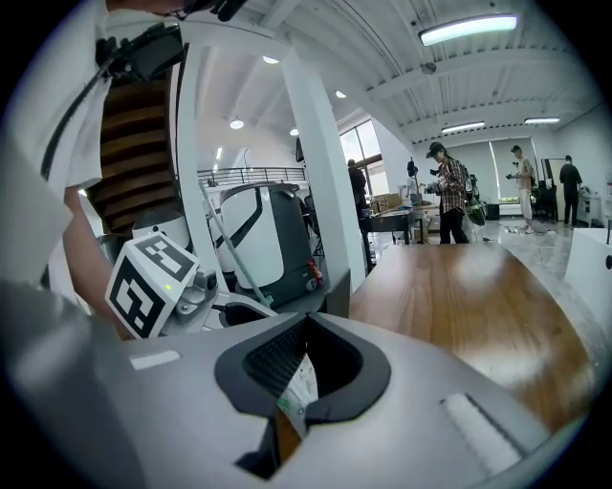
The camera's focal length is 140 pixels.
the spot at pixel (235, 256) distance from viewpoint: 2.4 ft
real distance the spot at pixel (380, 144) to the spot at pixel (262, 242): 20.3 ft
depth of the spot at pixel (380, 144): 15.4 ft
lens-to-spot at pixel (398, 170) distance: 14.9 ft
